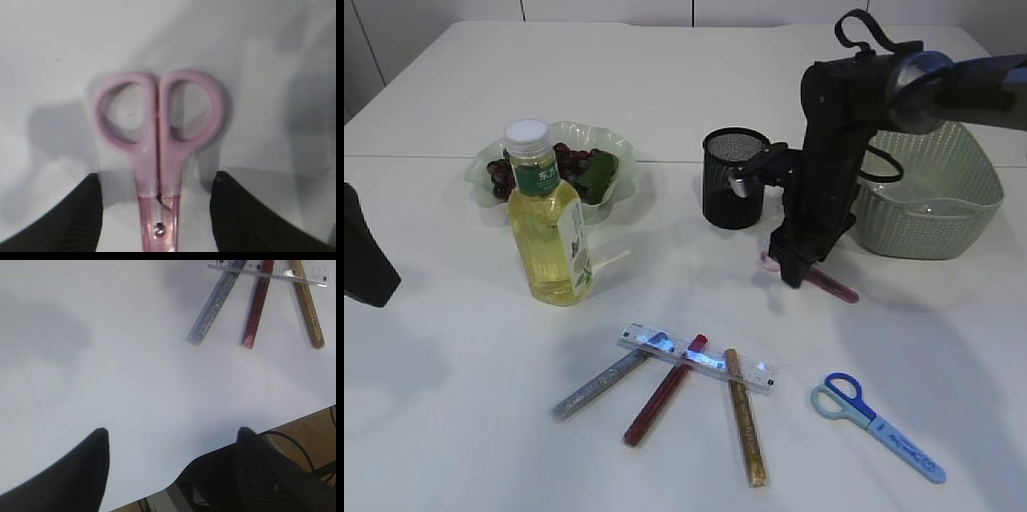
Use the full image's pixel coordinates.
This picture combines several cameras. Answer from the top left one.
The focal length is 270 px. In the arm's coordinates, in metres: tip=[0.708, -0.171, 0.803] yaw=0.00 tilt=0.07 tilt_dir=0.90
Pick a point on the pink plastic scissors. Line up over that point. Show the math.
Pink plastic scissors: at (158, 138)
Going straight down, the gripper lands at: (155, 179)
Offset right in the image ≈ 0.001 m
Offset up in the image ≈ 0.019 m
Image right, in the arm's axes = (cos(yaw), sin(yaw)) = (cos(0.00), sin(0.00)) = (1.000, 0.000)
Image up, in the arm's axes = (-sin(yaw), cos(yaw)) = (0.000, 1.000)
Move = offset right × image right + offset up × image up = 0.001 × (1.000, 0.000) + 0.019 × (0.000, 1.000) = (0.001, 0.019) m
New position = tip + move = (0.708, -0.171) + (0.001, 0.019) = (0.709, -0.152) m
Distance to move = √(0.001² + 0.019²) = 0.019 m
Lined up before the move (within 0.02 m)? 0.019 < 0.02, so yes
